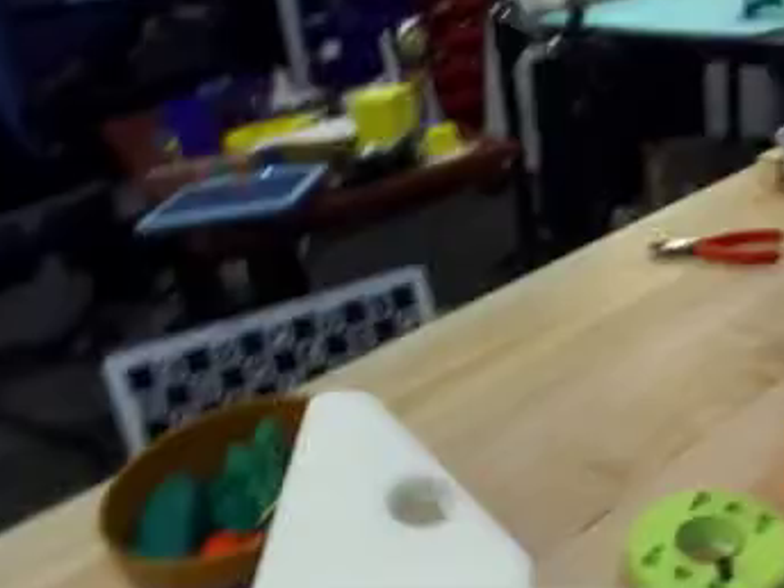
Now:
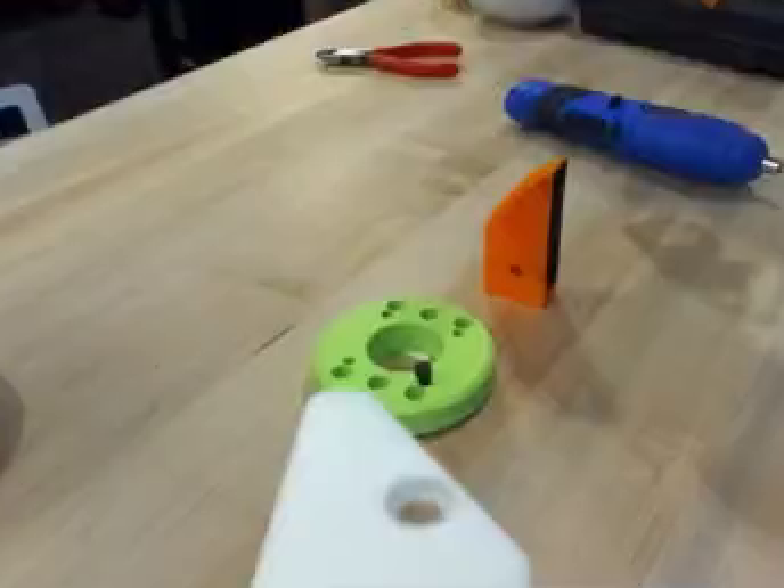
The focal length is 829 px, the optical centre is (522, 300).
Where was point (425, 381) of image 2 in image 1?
[725, 576]
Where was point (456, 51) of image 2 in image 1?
[779, 237]
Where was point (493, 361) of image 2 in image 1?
out of view
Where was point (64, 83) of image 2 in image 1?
[447, 253]
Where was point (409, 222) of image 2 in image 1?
[722, 410]
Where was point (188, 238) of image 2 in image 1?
[532, 419]
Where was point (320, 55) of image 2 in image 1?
[651, 247]
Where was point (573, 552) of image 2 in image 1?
out of view
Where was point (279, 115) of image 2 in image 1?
[612, 305]
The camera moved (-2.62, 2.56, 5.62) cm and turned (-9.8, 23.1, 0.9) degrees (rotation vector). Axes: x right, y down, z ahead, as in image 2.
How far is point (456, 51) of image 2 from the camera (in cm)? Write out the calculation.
Same point in image 1: (779, 237)
Lens distortion: small
With the camera's turn undone = (779, 237) rotated by (9.8, -23.1, -0.9) degrees = (436, 93)
Shift in y = 93 - 51 = 42 px
Pixels from centre = 93 - 300 = -207 px
Depth = (focal length * move down - pixels from centre * move ahead) / shift = (829 * 2.56 - (-207) * 5.62) / 42 = (2122.24 - (-1163.34)) / 42 = 3285.58 / 42 = 78.2 cm
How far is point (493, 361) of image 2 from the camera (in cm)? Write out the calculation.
Same point in image 1: out of view, so can't triangulate
Depth ~ 41.7 cm
